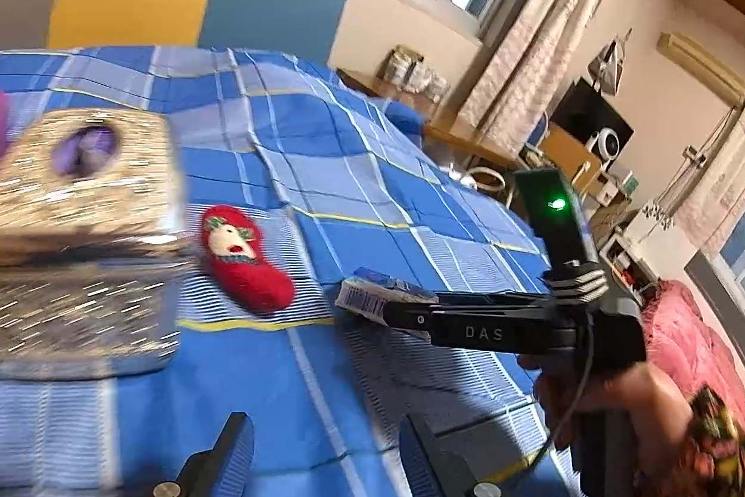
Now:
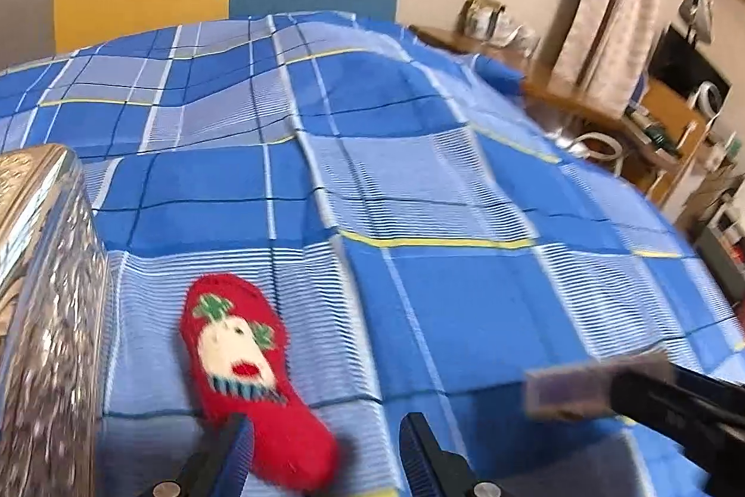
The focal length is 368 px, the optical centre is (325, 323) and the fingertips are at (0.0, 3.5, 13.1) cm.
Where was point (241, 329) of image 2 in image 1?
[231, 230]
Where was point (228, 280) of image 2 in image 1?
[222, 208]
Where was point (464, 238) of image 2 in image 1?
[364, 219]
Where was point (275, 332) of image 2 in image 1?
[253, 231]
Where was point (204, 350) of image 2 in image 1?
[211, 243]
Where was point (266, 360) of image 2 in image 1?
[248, 245]
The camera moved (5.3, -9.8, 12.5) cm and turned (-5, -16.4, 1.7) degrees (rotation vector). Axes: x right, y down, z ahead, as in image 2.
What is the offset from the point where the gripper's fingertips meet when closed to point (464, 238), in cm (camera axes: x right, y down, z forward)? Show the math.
Match in image 1: (364, 219)
Lens distortion: small
With the camera's turn undone = (364, 219) rotated by (5, 16.4, -1.7) degrees = (476, 171)
Shift in y = 171 - 238 = -67 px
Pixels from centre = 171 - 323 = -152 px
Depth = (focal length * move down - pixels from centre * move ahead) / shift = (368 * (-9.8) - (-152) * 12.5) / (-67) = (-3606.4 - (-1900)) / (-67) = -1706.4 / (-67) = 25.5 cm
Right of the camera: about 10.4 cm
Down from the camera: about -6.3 cm
Offset = (right, down, depth) - fingertips = (10.4, -6.3, 25.5) - (0.0, 3.5, 13.1) = (10.4, -9.8, 12.4) cm
Between the fingers? no
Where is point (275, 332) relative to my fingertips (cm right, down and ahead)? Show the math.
Match in image 1: (253, 231)
Lens distortion: small
With the camera's turn undone = (253, 231) rotated by (5, 16.4, -1.7) degrees = (356, 198)
Shift in y = 198 - 332 = -134 px
Pixels from centre = 198 - 323 = -125 px
Depth = (focal length * move down - pixels from centre * move ahead) / shift = (368 * (-9.8) - (-125) * 12.5) / (-134) = (-3606.4 - (-1562.5)) / (-134) = -2043.9 / (-134) = 15.3 cm
Right of the camera = (x - centre x) * depth / focal length = (275 - 325) * 15.3 / 368 = -2.1 cm
Down from the camera = (y - centre y) * depth / focal length = (332 - 323) * 15.3 / 368 = 0.4 cm
Offset = (right, down, depth) - fingertips = (-2.1, 0.4, 15.3) - (0.0, 3.5, 13.1) = (-2.1, -3.1, 2.2) cm
Between the fingers? no
